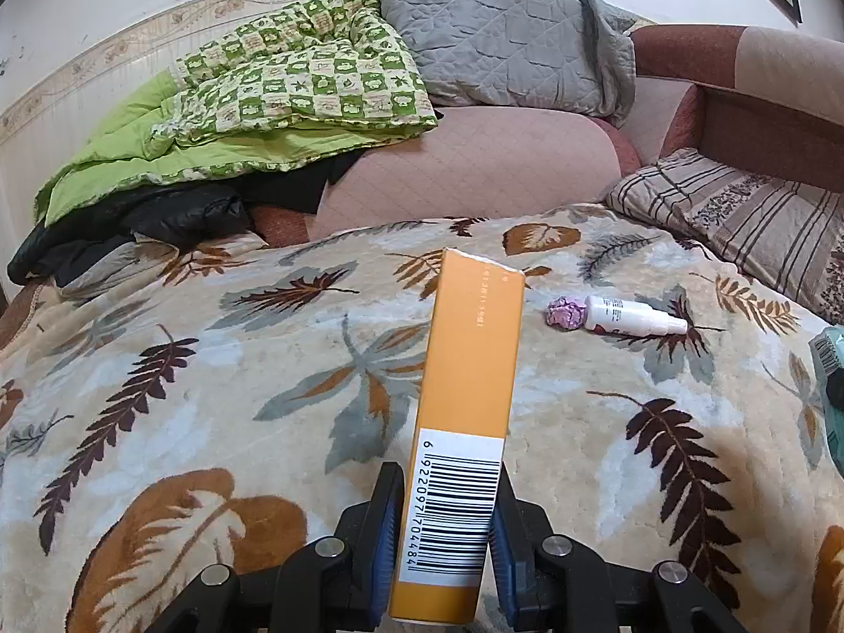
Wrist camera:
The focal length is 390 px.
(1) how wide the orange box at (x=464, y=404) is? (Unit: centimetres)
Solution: 2
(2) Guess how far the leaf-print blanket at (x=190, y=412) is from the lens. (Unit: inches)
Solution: 9
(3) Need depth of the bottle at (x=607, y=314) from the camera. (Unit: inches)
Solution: 12
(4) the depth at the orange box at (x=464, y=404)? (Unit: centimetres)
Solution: 10
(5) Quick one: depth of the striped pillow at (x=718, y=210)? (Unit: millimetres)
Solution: 494
